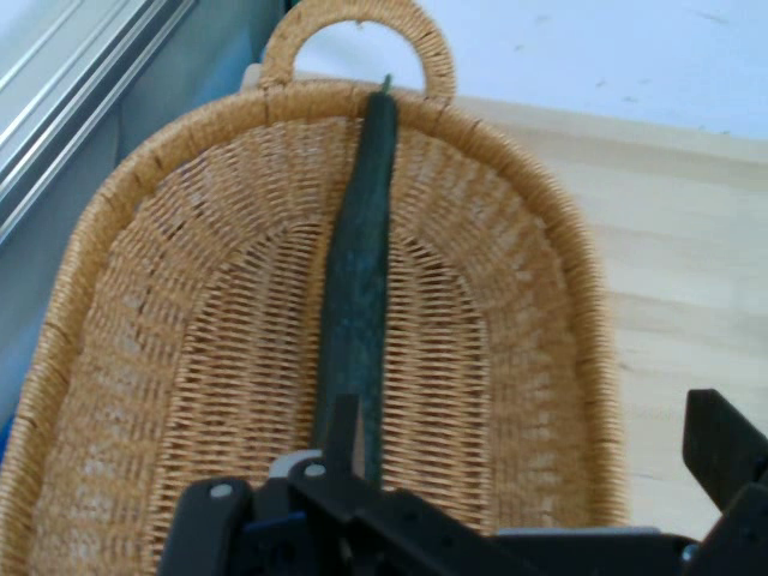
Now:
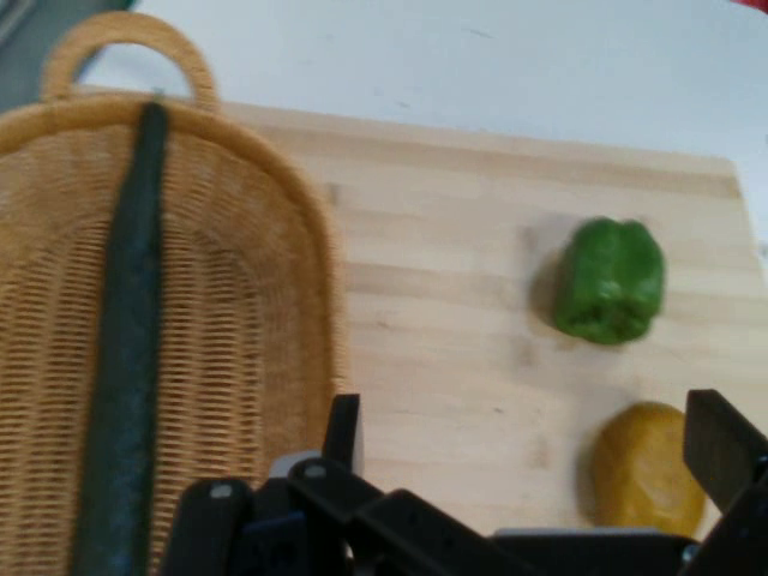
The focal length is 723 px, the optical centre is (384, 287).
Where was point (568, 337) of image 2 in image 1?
out of view
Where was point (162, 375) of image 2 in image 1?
[382, 409]
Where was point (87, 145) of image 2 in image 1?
[301, 139]
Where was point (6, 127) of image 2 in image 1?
[222, 115]
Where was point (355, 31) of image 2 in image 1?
[577, 17]
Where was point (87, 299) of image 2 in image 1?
[295, 312]
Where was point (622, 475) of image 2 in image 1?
out of view
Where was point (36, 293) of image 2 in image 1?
[238, 302]
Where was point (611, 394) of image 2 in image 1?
out of view
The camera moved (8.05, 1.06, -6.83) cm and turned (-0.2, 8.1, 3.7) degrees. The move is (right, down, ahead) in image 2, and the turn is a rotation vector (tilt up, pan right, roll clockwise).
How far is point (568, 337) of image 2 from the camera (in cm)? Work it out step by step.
Match in image 1: out of view, so can't triangulate
Estimated depth ≈ 52.5 cm
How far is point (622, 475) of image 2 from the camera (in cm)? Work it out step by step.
Match in image 1: out of view, so can't triangulate
Estimated depth ≈ 43.0 cm
